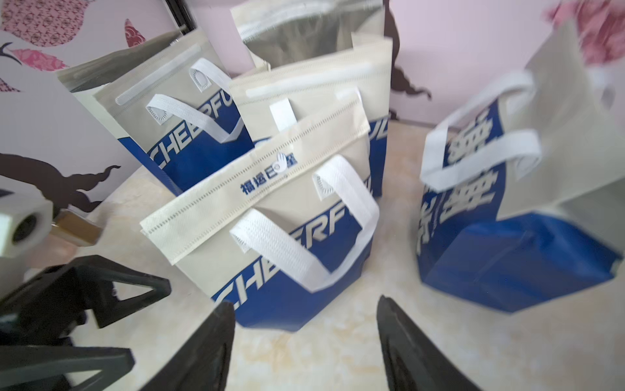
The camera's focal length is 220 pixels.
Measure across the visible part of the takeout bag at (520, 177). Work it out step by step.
True size ≈ 25.8 cm
Edges: (520, 71), (520, 309)
Size in the image = 309 - 71 = 238 px
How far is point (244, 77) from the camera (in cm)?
27.2
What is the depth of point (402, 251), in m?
0.369
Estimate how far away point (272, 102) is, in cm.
27.8
